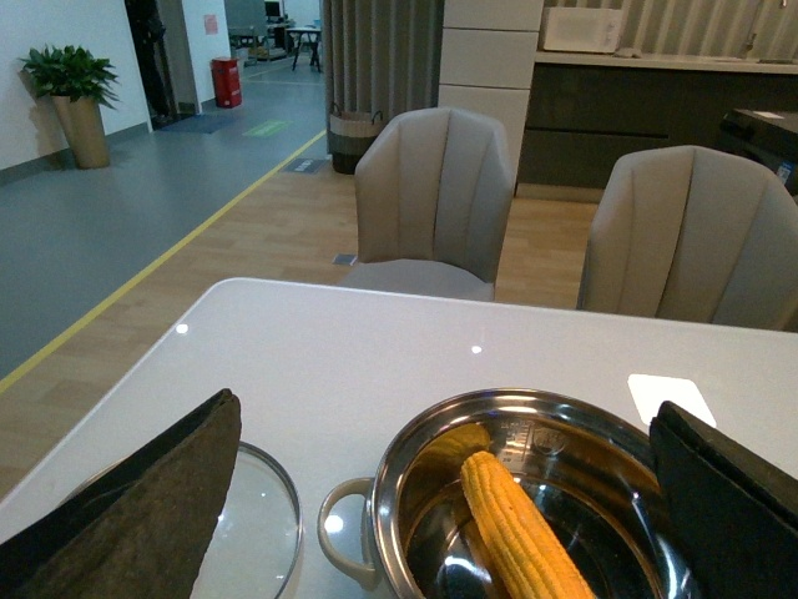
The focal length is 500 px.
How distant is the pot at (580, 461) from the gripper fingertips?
About 35.6 centimeters straight-line.
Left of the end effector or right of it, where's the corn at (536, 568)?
I'd say right.
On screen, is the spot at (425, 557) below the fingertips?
Yes.
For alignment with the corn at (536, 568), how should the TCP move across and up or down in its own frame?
It's 8.4 centimeters right and 24.8 centimeters down.
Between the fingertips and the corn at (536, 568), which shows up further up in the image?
In the image, the fingertips appear further up.
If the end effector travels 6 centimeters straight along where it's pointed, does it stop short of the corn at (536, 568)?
yes
